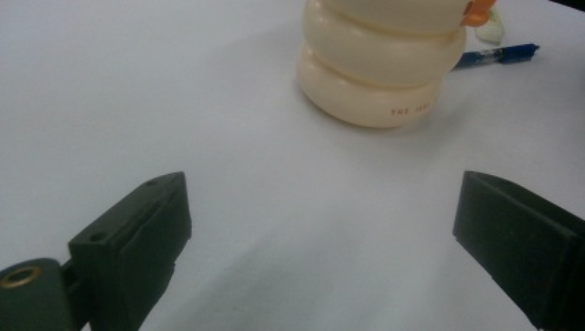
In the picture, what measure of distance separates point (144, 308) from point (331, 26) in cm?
15.7

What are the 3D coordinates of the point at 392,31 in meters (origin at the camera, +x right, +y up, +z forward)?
(0.051, 0.069, 0.152)

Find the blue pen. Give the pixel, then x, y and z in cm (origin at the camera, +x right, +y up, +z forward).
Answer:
[498, 57], at (19.7, 10.4, 28.4)

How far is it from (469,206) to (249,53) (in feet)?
0.705

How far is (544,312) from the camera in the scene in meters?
0.064

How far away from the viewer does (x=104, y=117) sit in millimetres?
184

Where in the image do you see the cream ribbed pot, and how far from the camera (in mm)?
(375,65), 164 mm

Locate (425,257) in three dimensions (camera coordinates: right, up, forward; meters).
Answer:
(0.066, -0.045, 0.148)

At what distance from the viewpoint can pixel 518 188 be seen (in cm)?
7.8

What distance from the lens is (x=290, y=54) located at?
25.7 cm

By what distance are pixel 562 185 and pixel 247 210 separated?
0.199m

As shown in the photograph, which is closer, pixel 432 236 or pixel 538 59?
pixel 432 236

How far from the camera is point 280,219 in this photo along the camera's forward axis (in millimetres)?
153

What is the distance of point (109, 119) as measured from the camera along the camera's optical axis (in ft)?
0.605

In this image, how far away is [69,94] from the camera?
0.639 feet

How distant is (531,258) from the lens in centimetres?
6.7

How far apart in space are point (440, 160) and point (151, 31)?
254 mm

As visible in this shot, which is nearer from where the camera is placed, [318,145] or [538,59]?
[318,145]

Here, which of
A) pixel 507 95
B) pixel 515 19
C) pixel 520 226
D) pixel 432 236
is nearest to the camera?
pixel 520 226
